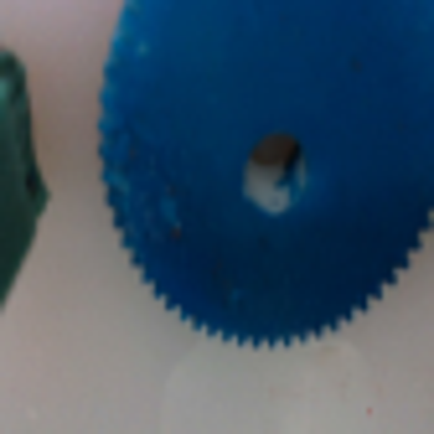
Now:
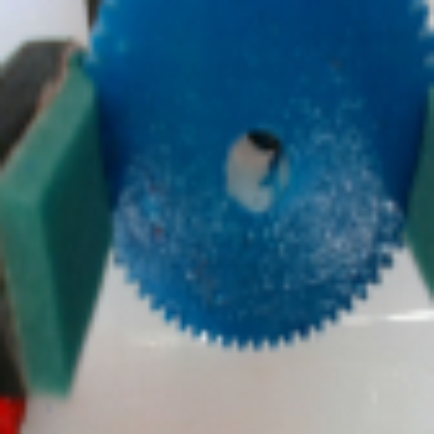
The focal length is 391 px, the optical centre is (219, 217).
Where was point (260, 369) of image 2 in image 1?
out of view
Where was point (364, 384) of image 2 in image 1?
out of view
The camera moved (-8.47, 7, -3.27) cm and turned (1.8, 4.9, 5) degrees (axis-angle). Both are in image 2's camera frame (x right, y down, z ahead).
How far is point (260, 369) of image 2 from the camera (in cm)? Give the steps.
Same point in image 1: out of view, so can't triangulate
Depth: about 28.2 cm
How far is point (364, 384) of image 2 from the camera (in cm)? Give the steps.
Same point in image 1: out of view, so can't triangulate
Depth: about 28.7 cm
